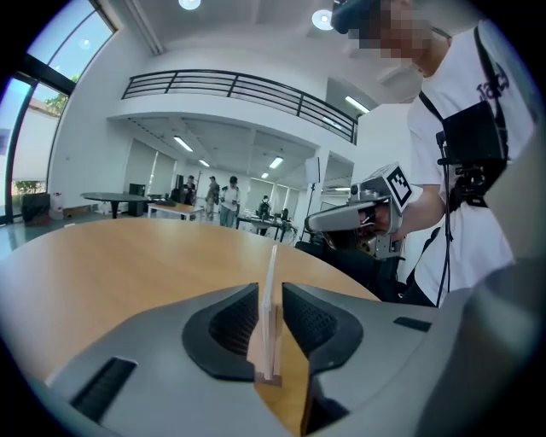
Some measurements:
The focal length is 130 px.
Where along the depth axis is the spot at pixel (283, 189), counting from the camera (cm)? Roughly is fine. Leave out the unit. 503
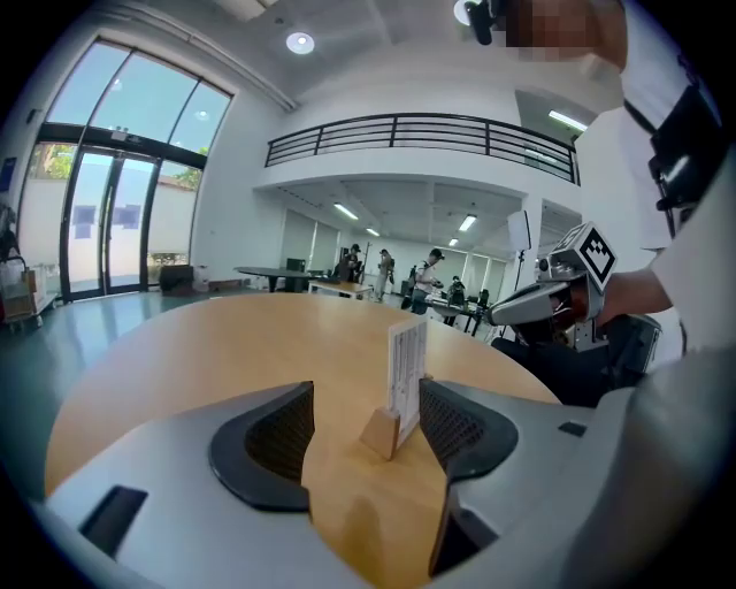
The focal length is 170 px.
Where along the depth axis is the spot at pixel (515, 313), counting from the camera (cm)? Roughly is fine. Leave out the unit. 17
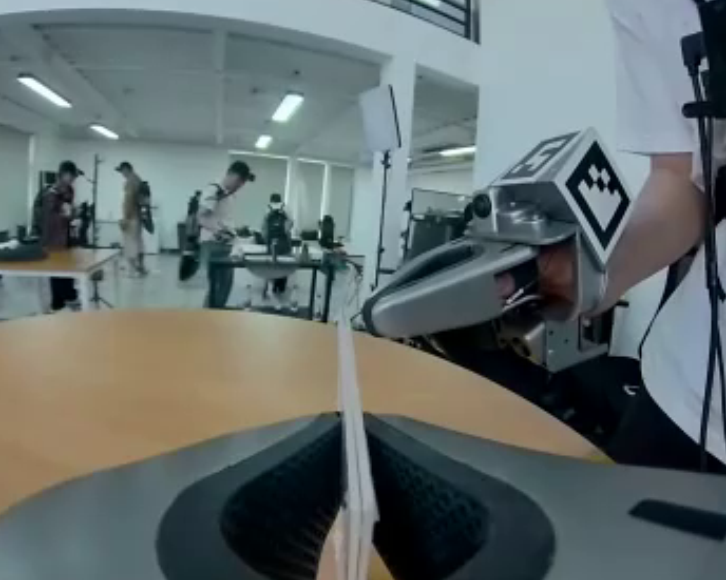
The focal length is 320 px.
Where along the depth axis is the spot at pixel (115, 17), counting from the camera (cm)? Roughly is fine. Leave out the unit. 135
